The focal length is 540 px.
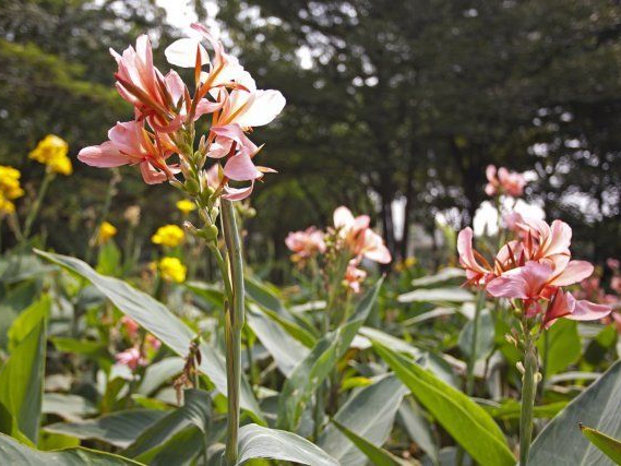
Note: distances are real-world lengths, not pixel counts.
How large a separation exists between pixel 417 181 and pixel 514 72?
630 cm

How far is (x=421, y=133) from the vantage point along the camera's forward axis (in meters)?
14.6

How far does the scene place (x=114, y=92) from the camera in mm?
10140

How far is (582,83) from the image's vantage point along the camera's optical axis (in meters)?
12.9

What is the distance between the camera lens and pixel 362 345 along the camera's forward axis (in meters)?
1.39

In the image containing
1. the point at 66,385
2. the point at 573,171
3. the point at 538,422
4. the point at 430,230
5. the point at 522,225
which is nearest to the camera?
the point at 522,225

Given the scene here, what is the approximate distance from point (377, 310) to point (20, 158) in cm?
1232

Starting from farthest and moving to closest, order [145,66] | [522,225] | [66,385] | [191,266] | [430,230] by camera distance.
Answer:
1. [430,230]
2. [191,266]
3. [66,385]
4. [522,225]
5. [145,66]

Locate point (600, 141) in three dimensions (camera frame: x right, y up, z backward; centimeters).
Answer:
(792, 250, -1483)

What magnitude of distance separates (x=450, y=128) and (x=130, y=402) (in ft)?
43.7

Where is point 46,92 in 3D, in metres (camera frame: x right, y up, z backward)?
(-4.45, 2.37, -9.00)

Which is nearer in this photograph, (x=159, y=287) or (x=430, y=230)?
(x=159, y=287)

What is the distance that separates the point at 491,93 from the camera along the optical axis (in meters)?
13.1

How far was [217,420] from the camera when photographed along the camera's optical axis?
104 cm

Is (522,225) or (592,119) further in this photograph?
(592,119)

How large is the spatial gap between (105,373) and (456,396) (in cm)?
117

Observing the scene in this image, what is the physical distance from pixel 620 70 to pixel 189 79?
9744 millimetres

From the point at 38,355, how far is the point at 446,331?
2259 mm

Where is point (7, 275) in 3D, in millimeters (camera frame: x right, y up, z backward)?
(-1213, -170, -2136)

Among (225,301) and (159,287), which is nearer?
(225,301)

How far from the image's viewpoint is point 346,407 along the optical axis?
106 cm

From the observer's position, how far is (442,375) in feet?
4.34

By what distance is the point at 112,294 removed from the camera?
91cm
